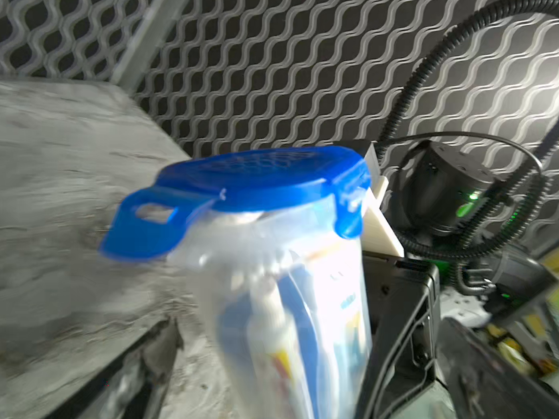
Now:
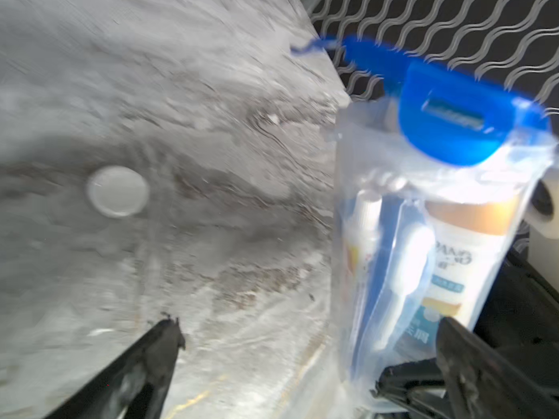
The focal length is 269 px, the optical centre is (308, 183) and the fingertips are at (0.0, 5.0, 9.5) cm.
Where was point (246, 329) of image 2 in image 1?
out of view
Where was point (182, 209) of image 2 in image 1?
[15, 391]
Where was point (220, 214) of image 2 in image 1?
[72, 366]
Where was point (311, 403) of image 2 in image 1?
out of view
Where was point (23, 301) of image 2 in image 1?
out of view
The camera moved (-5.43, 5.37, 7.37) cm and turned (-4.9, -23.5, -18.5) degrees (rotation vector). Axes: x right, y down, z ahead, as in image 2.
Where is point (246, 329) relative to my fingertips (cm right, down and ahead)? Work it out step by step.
In image 1: out of view, so can't triangulate
Depth by eye ≈ 28.0 cm
Right of the camera ≈ -6.5 cm
Down from the camera ≈ 14.2 cm
Offset = (right, down, depth) - fingertips = (-6.5, 14.2, 28.0) - (0.0, 5.0, 9.5) = (-6.5, 9.2, 18.5) cm
Would the fingertips close on that exact spot? no
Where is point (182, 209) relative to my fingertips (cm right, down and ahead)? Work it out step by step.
In image 1: (15, 391)
Lens distortion: small, but non-square pixels can throw off triangulation
Depth by eye ≈ 28.4 cm
Right of the camera ≈ -13.2 cm
Down from the camera ≈ 2.6 cm
Offset = (right, down, depth) - fingertips = (-13.2, 2.6, 28.4) - (0.0, 5.0, 9.5) = (-13.2, -2.4, 18.9) cm
Would the fingertips close on that exact spot? no
